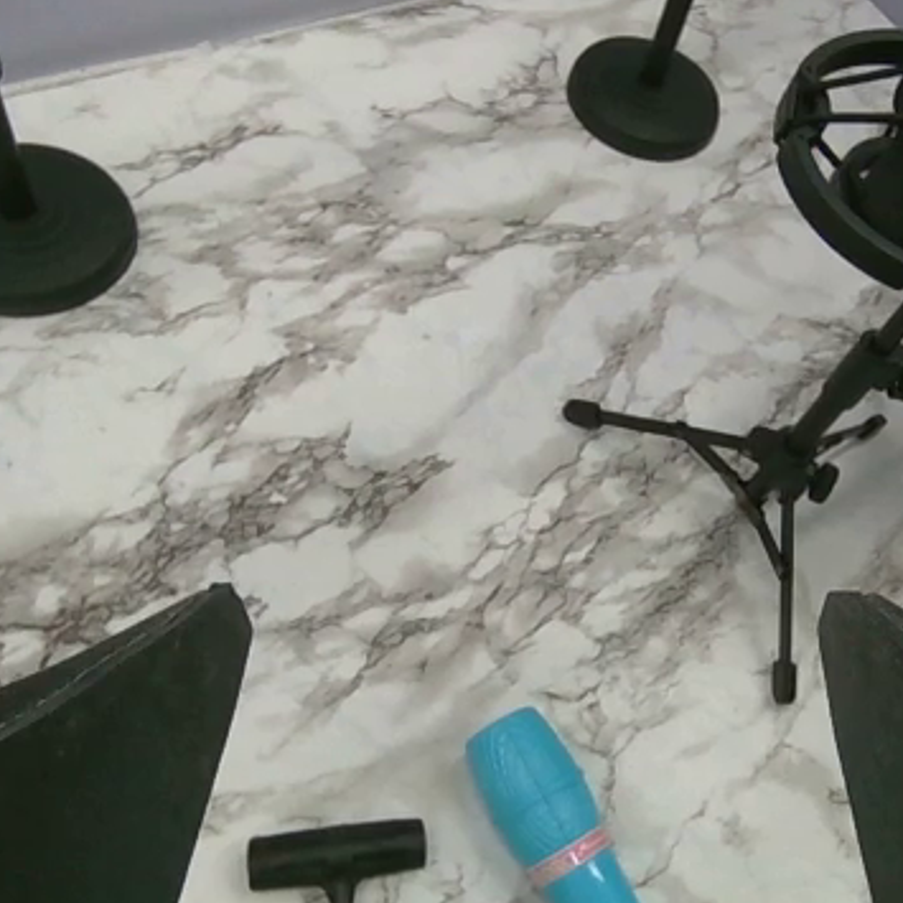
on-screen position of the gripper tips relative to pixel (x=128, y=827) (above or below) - above
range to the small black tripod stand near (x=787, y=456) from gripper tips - 14.9 inches
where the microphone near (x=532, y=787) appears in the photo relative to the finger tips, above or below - below
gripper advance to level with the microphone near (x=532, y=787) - 3.7 inches
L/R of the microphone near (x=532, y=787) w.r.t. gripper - left
